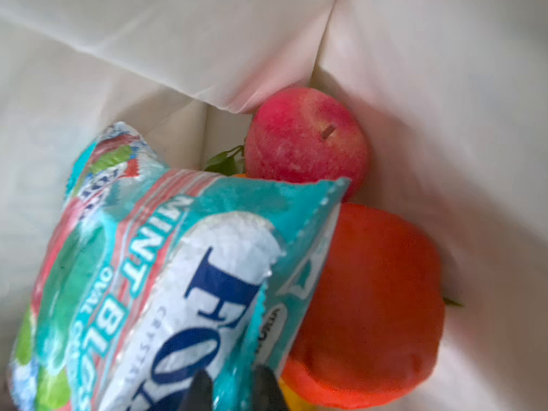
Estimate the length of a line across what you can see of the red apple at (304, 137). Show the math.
Actual span ≈ 5.8 cm
Edges: (250, 127), (372, 150)
Apparent span = √((372 − 250)² + (150 − 127)²) = 124 px
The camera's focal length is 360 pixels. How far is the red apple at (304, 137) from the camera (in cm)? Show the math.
Distance = focal length × actual span ÷ apparent span = 360 × 5.8 ÷ 124 = 16.8 cm
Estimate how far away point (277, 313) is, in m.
0.093
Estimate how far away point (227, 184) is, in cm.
10.8
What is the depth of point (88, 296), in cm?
10.6
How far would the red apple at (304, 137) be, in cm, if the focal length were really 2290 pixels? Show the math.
Distance = focal length × actual span ÷ apparent span = 2290 × 5.8 ÷ 124 = 107.1 cm
